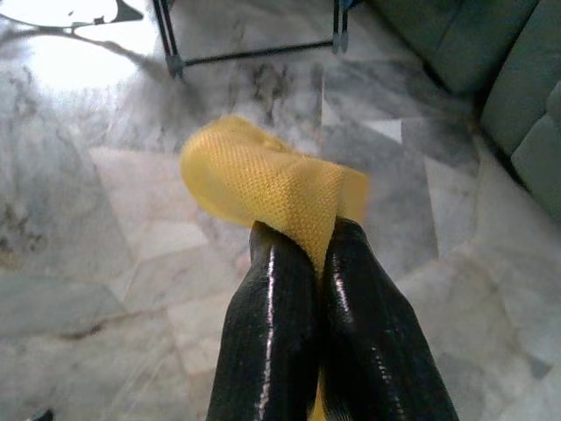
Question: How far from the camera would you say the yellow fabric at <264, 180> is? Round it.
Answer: ~3 inches

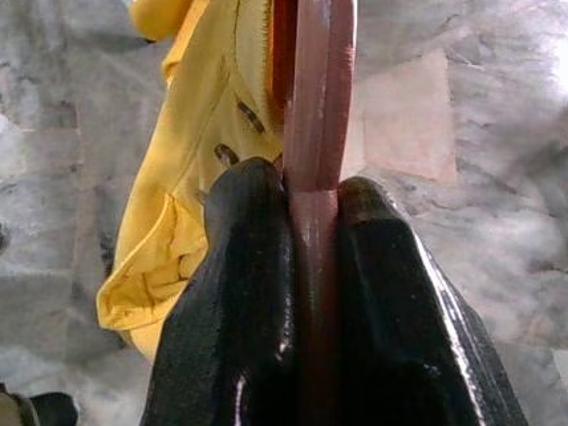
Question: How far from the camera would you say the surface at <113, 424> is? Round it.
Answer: ~28 inches

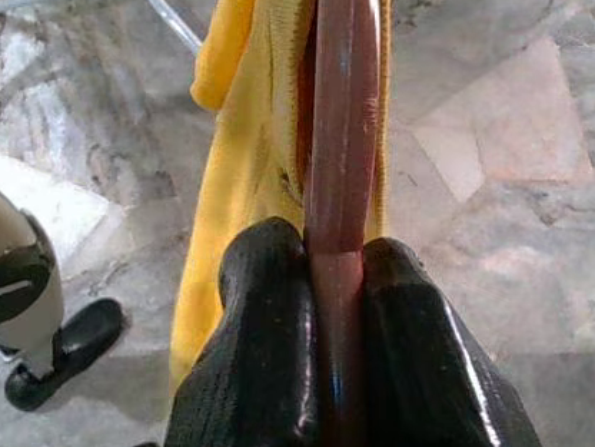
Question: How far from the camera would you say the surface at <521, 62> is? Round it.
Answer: ~43 inches

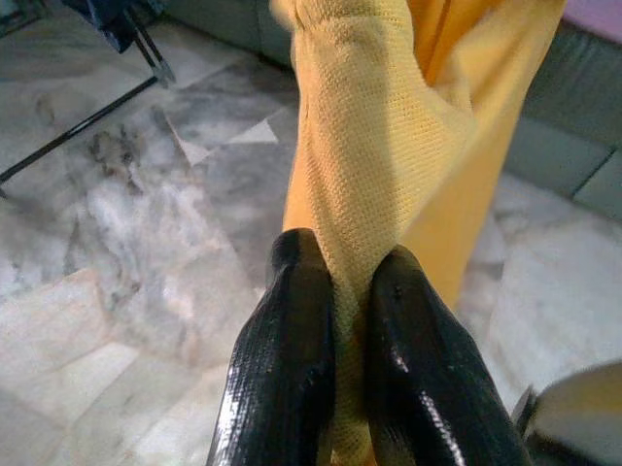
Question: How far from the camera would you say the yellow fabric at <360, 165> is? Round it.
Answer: ~3 inches

